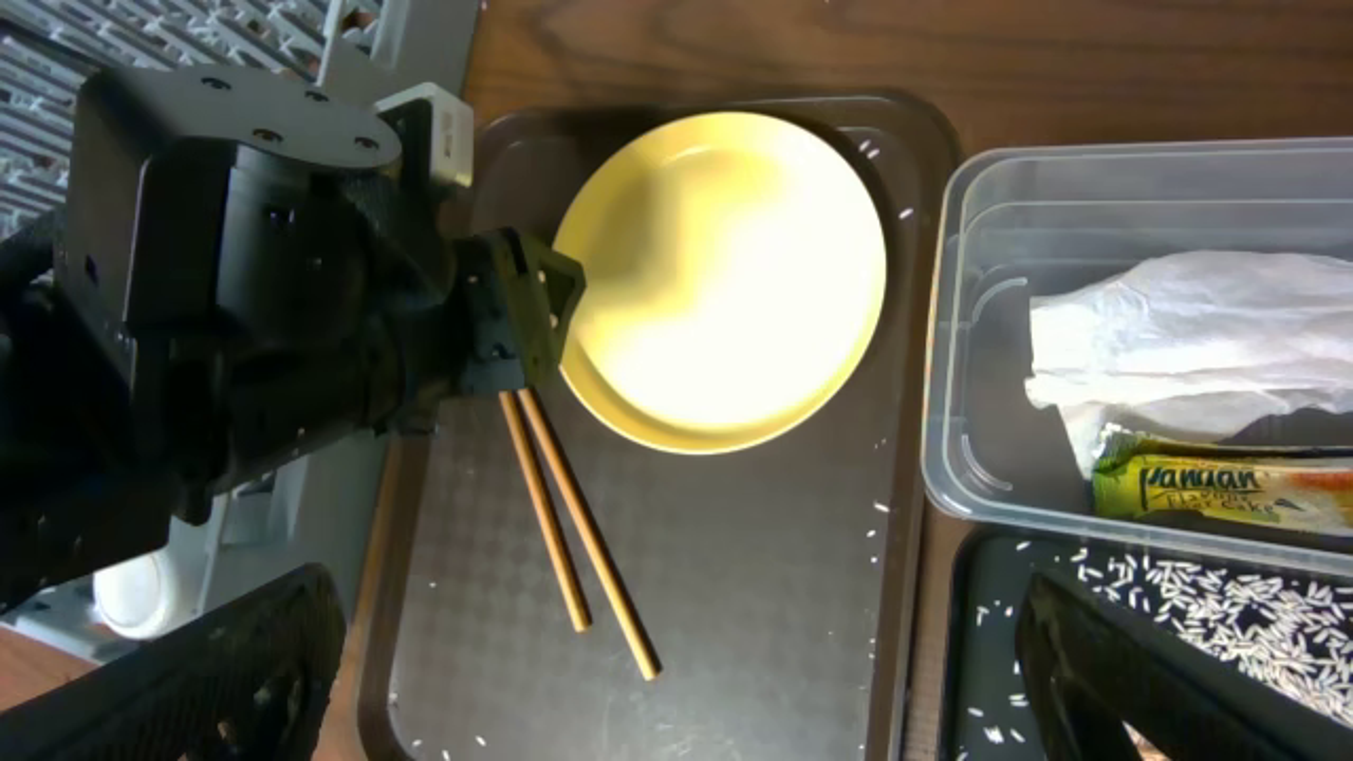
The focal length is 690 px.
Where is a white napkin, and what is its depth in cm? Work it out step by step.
Pixel: (1199, 345)
Edge pixels: (1171, 257), (1217, 439)
Size in the image = √((1217 − 1171)² + (439 − 257)²) = 188 px
Real size ≈ 7.6 cm
Depth = focal length × real size ÷ size in the image = 690 × 7.6 ÷ 188 = 27.9 cm
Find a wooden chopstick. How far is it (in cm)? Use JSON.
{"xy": [529, 463], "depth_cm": 39.4}
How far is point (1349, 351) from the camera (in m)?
0.260
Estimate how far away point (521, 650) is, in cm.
37.9
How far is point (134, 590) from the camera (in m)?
0.347
